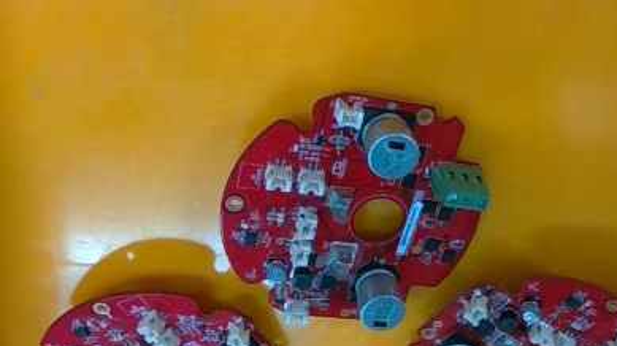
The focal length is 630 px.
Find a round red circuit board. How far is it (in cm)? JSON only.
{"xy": [260, 232], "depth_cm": 21.3}
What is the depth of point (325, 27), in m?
0.196
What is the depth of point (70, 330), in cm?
22.8
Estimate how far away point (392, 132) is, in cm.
18.7
